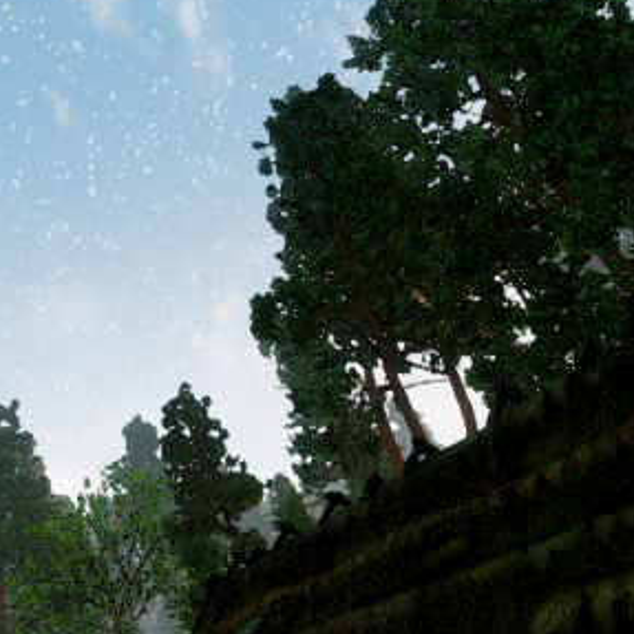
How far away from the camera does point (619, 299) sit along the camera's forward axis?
34.2 metres

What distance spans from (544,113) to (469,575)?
102 feet

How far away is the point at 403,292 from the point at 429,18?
1948 centimetres

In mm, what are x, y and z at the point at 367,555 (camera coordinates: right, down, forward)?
(658, 3379, 9882)

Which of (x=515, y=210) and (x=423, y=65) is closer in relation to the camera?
(x=515, y=210)

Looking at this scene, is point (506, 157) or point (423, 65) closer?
point (506, 157)

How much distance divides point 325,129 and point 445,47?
433 inches

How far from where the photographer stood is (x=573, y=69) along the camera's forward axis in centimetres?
3362

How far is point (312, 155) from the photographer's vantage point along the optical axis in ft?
148

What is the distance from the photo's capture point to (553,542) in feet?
22.3

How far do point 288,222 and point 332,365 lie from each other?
867 inches

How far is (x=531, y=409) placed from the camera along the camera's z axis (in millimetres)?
8806

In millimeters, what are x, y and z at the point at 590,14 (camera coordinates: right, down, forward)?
(11179, -12621, 34398)

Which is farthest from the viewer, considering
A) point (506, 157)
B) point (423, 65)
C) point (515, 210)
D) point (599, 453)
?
point (423, 65)

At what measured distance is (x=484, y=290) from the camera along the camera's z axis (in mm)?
36833

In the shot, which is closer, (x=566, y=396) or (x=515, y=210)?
(x=566, y=396)

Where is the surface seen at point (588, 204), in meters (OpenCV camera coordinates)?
(11.82, -4.80, 35.46)

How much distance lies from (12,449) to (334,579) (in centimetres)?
7228

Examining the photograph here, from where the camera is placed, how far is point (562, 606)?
6.13m

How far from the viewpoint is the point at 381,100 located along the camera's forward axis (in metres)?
53.2

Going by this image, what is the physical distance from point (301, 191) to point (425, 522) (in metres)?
36.9

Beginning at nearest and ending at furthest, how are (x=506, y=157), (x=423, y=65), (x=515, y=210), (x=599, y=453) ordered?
(x=599, y=453) < (x=515, y=210) < (x=506, y=157) < (x=423, y=65)

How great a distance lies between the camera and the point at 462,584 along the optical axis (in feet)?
24.7
